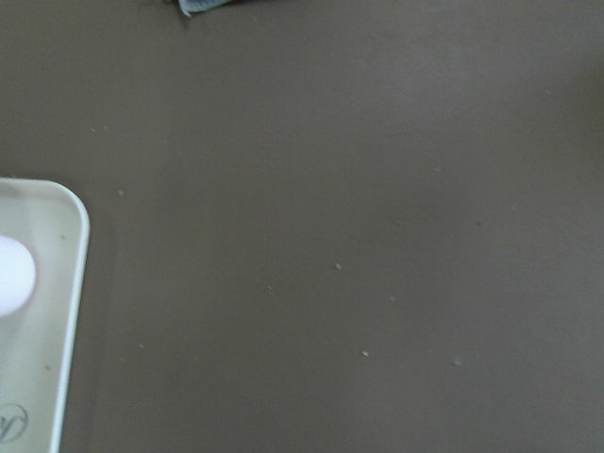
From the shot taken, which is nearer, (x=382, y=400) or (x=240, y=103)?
(x=382, y=400)

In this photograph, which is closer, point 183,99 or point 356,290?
point 356,290

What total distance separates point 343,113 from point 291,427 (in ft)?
0.706

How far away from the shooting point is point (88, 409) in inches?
11.70

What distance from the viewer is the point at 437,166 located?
297mm

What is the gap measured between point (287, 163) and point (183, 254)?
96 mm

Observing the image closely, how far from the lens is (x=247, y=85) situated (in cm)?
31.2

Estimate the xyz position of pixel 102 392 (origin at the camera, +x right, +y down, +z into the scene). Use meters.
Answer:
(-0.137, 0.114, 0.298)

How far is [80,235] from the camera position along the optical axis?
30.8cm

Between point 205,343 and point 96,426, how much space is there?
9.3cm

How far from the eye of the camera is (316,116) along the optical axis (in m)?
0.307

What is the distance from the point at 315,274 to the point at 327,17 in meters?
0.184

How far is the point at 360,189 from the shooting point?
29.9 cm

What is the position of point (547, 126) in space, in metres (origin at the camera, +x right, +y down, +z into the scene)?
(0.165, -0.066, 0.294)

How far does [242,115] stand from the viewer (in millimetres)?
310

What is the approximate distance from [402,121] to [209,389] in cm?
22.5

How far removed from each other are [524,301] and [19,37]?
1.345 ft

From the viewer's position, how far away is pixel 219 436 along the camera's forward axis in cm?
29.0

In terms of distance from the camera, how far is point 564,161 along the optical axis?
29.1 centimetres

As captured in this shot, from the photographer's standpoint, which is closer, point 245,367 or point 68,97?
point 245,367

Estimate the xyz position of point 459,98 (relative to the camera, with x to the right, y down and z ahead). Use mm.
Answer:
(107, -87, 301)
